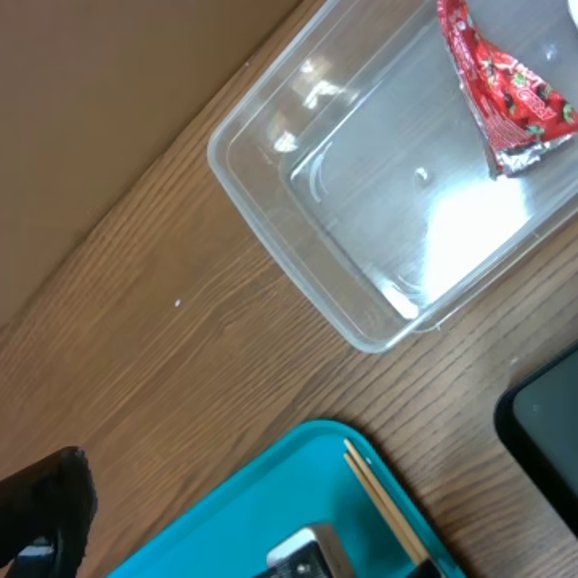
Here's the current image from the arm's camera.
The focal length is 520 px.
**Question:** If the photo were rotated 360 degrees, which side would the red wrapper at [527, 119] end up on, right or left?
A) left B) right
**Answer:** B

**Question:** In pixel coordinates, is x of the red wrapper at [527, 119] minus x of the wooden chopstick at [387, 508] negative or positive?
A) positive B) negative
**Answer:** A

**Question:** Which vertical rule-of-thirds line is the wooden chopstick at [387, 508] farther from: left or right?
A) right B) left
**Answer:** B

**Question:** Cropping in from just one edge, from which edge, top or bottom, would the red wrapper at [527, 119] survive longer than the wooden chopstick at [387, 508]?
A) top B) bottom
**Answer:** B

